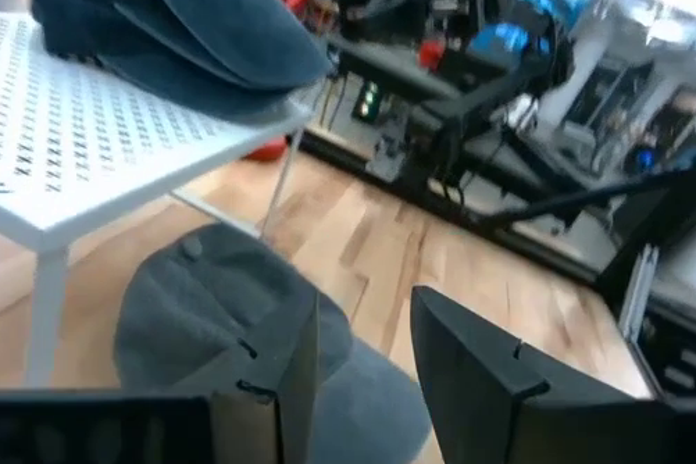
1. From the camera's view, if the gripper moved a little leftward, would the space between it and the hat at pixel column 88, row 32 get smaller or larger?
Smaller
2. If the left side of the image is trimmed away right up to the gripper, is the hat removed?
Yes
